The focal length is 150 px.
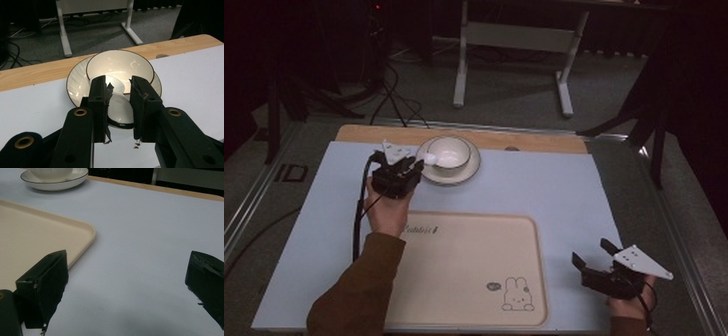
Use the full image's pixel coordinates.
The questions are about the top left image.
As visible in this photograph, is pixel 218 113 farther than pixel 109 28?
No

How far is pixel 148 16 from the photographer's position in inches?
86.20

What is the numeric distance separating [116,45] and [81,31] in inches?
19.42

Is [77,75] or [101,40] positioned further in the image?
[101,40]

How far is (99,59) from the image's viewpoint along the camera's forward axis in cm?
28.7

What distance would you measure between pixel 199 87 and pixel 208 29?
3.663 feet

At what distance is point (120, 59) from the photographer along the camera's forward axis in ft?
0.988

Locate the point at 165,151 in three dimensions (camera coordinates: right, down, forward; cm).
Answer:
(2.4, 3.0, 6.9)

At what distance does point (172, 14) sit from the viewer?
2311 mm

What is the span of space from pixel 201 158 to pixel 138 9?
251.6cm

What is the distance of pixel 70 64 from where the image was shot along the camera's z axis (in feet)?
1.321

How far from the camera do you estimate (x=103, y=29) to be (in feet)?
6.083

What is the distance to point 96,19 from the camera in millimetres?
2029

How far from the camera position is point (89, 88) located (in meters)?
0.300

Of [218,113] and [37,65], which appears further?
[37,65]

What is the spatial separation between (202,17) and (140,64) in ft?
4.039

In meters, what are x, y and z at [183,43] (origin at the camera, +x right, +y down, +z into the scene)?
(0.234, -0.133, 0.512)
